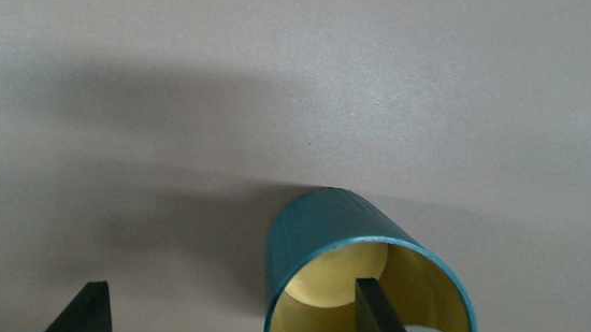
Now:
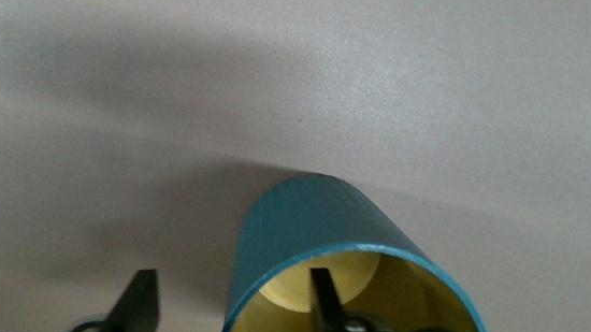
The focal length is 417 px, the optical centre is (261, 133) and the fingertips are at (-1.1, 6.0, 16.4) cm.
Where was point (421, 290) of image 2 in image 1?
[422, 273]
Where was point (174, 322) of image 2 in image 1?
[212, 326]
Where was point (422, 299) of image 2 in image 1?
[423, 280]
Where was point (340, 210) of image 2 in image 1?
[349, 214]
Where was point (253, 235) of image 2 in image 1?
[281, 241]
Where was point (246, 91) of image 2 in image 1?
[256, 120]
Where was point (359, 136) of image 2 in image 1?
[360, 153]
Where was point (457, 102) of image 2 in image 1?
[440, 118]
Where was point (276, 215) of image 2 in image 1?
[299, 223]
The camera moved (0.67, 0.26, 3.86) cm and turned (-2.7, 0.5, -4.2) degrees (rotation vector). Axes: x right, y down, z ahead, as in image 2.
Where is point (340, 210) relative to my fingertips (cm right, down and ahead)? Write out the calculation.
In image 1: (349, 214)
Lens distortion: small
With the camera's turn undone = (349, 214) rotated by (2.7, -0.5, 4.2) degrees = (339, 200)
Disparity in y = 200 - 210 = -10 px
Pixels from centre = 200 - 133 = 67 px
Depth = (focal length * move down - pixels from centre * move ahead) / disparity = (417 * 0.26 - 67 * 3.86) / (-10) = (108.42 - 258.62) / (-10) = -150.2 / (-10) = 15.0 cm
Right of the camera = (x - centre x) * depth / focal length = (340 - 261) * 15.0 / 417 = 2.8 cm
Down from the camera = (y - centre y) * depth / focal length = (210 - 133) * 15.0 / 417 = 2.8 cm
Offset = (right, down, depth) - fingertips = (2.8, 2.8, 15.0) - (-1.1, 6.0, 16.4) = (3.9, -3.2, -1.4) cm
If I closed now, would that point be between the fingertips? no
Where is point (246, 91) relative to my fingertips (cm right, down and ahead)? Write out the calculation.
In image 1: (256, 120)
Lens distortion: small, but there's too little parallax to triangulate reliably
Estimated depth: about 20.3 cm
Right of the camera = (x - centre x) * depth / focal length = (246 - 261) * 20.3 / 417 = -0.7 cm
Down from the camera = (y - centre y) * depth / focal length = (91 - 133) * 20.3 / 417 = -2.0 cm
Offset = (right, down, depth) - fingertips = (-0.7, -2.0, 20.3) - (-1.1, 6.0, 16.4) = (0.4, -8.0, 3.9) cm
If I closed now, would that point be between the fingertips? no
